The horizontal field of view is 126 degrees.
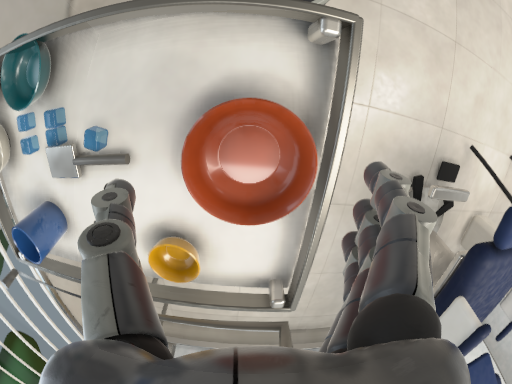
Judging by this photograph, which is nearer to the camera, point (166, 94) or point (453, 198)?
point (166, 94)

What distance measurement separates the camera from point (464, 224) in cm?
149.6

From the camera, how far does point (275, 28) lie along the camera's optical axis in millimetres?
221

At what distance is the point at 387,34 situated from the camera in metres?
0.89

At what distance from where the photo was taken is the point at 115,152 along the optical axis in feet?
0.93

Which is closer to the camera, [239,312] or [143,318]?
[143,318]

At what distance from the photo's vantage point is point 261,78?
0.25 m

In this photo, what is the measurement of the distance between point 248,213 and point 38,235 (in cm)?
34.9

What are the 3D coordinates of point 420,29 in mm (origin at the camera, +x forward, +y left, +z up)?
(847, -930, 918)

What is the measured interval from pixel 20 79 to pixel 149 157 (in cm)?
28.3

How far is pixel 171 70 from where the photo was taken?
0.24m

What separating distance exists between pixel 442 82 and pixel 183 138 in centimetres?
153.7

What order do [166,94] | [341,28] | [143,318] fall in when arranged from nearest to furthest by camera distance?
[143,318]
[341,28]
[166,94]

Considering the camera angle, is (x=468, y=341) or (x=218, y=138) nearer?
(x=218, y=138)

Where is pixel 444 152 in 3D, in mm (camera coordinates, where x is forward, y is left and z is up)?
(1190, -1273, 267)

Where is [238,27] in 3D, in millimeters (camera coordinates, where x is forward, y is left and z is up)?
(220, 20, 189)

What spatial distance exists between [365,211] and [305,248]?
0.18m

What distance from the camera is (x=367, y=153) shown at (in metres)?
1.20

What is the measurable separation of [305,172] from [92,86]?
306mm

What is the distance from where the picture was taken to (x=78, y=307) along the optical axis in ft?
3.77

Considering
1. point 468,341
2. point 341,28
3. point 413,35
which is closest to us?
point 341,28

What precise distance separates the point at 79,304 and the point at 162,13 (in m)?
1.80

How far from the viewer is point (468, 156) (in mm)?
1200
